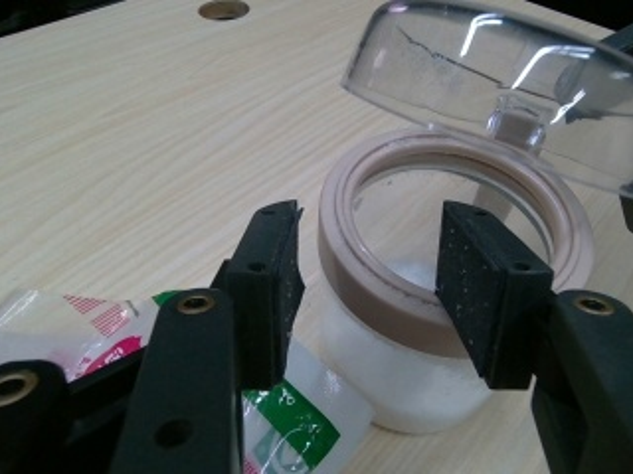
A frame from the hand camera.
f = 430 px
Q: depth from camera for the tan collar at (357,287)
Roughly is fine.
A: 4 inches from the camera.
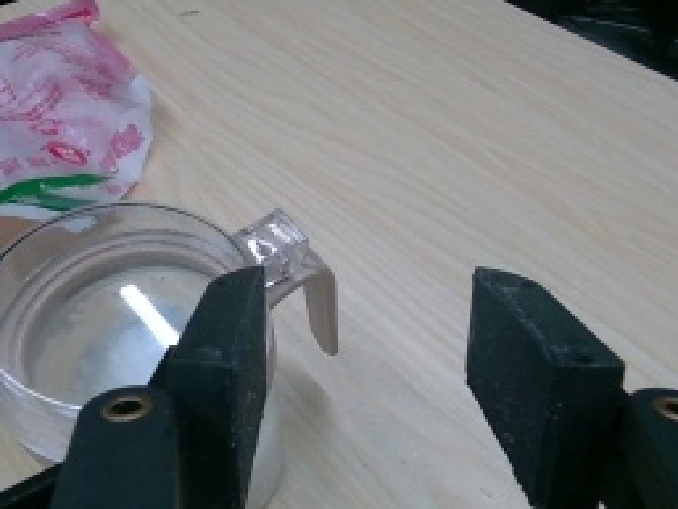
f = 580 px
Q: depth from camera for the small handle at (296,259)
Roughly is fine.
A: 7 inches from the camera.
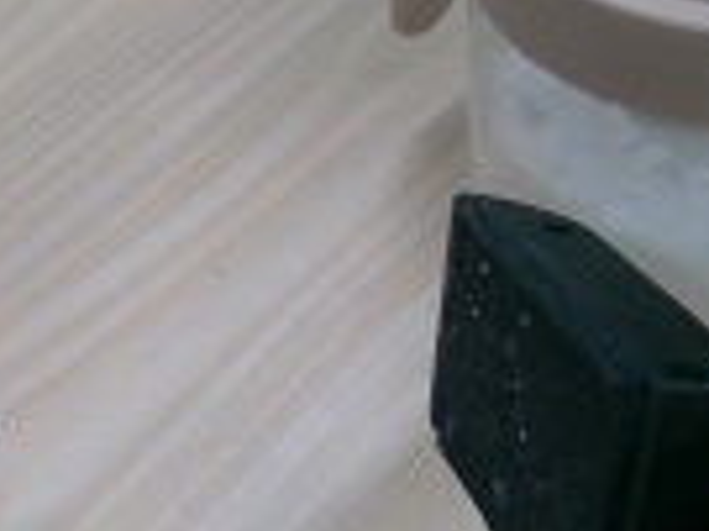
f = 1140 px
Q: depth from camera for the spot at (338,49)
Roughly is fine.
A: 11 inches from the camera.
